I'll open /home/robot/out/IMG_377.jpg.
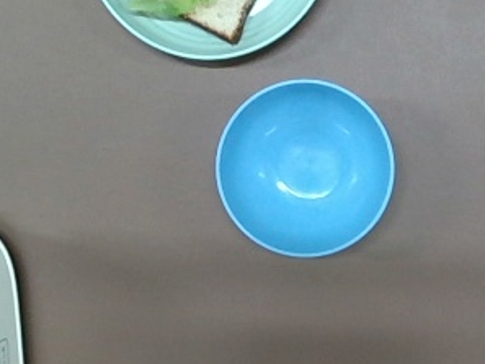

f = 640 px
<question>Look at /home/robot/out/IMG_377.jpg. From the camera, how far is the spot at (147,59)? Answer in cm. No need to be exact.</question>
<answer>approx. 55 cm</answer>
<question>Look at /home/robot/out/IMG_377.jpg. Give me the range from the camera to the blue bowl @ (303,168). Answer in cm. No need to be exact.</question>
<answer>approx. 52 cm</answer>
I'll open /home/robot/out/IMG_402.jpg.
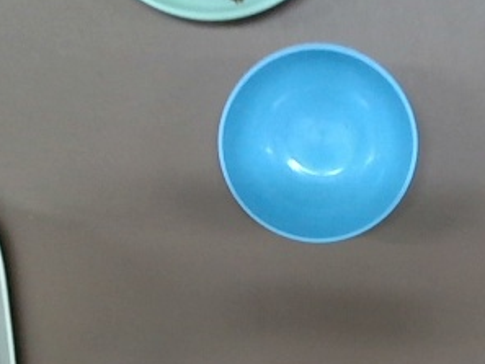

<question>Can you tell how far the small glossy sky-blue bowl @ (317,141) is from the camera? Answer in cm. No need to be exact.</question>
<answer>approx. 47 cm</answer>
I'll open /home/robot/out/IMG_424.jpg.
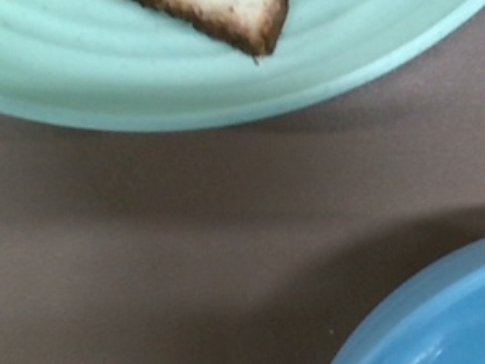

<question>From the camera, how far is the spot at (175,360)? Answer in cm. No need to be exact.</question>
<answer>approx. 16 cm</answer>
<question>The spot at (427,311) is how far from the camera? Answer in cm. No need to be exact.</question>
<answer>approx. 10 cm</answer>
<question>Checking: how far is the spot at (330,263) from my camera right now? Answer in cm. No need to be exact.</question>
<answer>approx. 15 cm</answer>
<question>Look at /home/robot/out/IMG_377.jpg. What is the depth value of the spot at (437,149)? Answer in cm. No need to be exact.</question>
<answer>approx. 51 cm</answer>
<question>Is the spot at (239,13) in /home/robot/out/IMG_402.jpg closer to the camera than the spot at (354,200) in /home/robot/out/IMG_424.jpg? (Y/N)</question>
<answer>N</answer>
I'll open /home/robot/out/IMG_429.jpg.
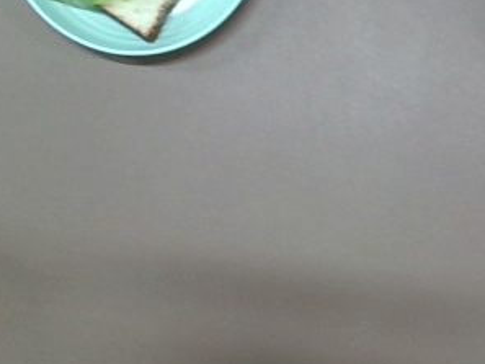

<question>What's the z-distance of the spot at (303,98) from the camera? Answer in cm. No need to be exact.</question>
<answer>approx. 50 cm</answer>
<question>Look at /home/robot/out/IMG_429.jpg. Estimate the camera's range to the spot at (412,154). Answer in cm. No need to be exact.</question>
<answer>approx. 49 cm</answer>
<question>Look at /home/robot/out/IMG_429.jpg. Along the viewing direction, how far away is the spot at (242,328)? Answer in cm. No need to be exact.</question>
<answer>approx. 52 cm</answer>
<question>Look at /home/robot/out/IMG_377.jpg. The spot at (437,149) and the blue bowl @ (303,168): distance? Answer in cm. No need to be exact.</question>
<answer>approx. 11 cm</answer>
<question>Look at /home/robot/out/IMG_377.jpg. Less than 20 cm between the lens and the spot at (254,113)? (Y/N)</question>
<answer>N</answer>
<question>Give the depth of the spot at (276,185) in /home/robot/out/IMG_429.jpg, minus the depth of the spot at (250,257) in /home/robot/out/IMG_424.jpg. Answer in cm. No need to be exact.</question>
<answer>35 cm</answer>
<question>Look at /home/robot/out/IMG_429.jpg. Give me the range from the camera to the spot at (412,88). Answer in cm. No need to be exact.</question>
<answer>approx. 49 cm</answer>
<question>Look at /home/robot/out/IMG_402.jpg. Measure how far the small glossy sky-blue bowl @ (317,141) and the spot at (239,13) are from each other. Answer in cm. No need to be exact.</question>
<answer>approx. 11 cm</answer>
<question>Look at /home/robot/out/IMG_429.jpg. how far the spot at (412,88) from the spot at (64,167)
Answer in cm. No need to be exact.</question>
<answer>approx. 29 cm</answer>
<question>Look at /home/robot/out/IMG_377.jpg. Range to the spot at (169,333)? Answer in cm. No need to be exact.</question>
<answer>approx. 56 cm</answer>
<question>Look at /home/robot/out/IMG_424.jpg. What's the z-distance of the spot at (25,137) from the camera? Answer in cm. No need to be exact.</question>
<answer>approx. 15 cm</answer>
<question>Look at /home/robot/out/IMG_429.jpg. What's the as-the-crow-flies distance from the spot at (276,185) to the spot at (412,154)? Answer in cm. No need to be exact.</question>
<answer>approx. 11 cm</answer>
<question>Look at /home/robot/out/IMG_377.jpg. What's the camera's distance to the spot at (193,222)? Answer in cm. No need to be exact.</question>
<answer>approx. 55 cm</answer>
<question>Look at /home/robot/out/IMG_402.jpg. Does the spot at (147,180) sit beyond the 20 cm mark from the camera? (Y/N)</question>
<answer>Y</answer>
